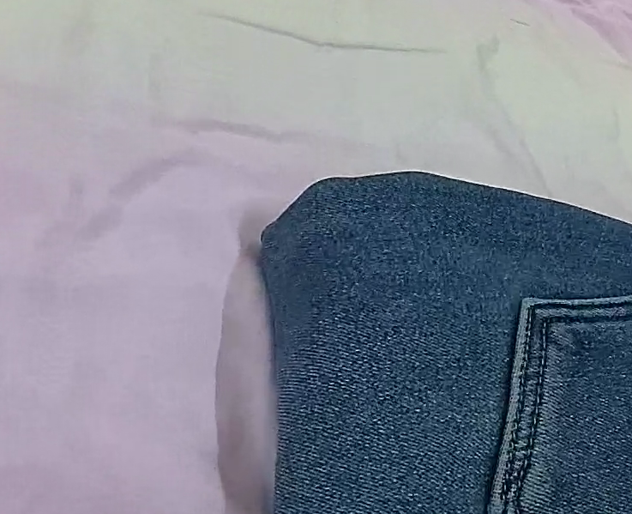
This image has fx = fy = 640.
Q: So how far away from us is point <231, 349> in this picture? Measure in cm.
A: 20
Q: What's the distance to point <113, 394> from the camera position? Measure in cm.
A: 18
Q: Which is nearer to us in this shot, point <77, 442> or point <457, 89>?
A: point <77, 442>
Q: How far from the camera would you say point <159, 89> is? Measure in cm.
A: 27
Q: What distance separates point <141, 509> from the camera? Measure in cm.
A: 16
Q: How far would I have to move to get from point <457, 89> to point <141, 509> in a straight line? Measure in cm.
A: 28
Q: What's the camera's distance to point <190, 410>? Measure in cm.
A: 19
